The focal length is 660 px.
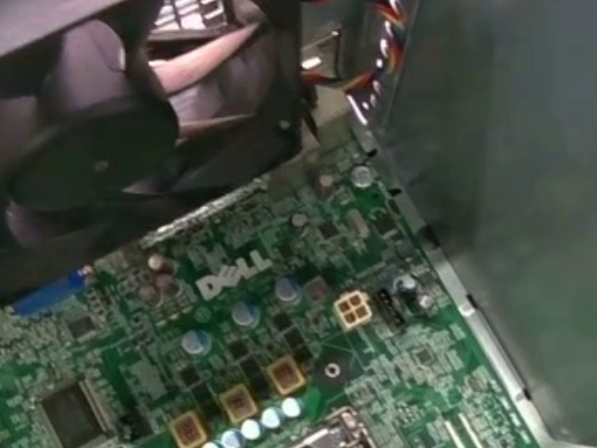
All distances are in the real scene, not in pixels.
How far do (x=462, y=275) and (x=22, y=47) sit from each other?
0.575ft

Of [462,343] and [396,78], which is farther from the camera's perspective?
[462,343]

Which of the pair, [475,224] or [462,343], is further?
[462,343]

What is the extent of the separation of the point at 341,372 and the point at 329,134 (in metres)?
0.082

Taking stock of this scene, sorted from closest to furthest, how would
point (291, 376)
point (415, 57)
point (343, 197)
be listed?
point (415, 57) < point (291, 376) < point (343, 197)

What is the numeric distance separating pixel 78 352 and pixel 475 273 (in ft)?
0.455

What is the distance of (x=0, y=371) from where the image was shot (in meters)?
0.224

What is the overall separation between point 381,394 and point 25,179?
0.449 ft

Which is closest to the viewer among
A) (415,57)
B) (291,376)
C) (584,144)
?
(584,144)

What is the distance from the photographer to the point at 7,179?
0.426 ft

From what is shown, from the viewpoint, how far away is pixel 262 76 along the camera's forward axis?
162 millimetres

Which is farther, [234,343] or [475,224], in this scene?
[234,343]

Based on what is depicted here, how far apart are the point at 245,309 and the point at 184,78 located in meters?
0.097

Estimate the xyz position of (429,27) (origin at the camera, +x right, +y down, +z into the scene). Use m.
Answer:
(0.033, -0.049, 0.167)

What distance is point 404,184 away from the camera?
246mm

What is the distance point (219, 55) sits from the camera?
146 mm

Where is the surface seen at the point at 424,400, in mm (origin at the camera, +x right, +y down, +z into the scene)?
(43, 61, 219)

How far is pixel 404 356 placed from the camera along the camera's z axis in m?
0.223

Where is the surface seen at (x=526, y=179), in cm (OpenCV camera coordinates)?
(5.5, -1.1, 15.5)

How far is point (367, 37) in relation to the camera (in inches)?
7.96

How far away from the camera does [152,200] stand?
0.183 meters

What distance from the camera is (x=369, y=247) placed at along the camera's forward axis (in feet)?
0.768

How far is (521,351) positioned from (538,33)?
125mm
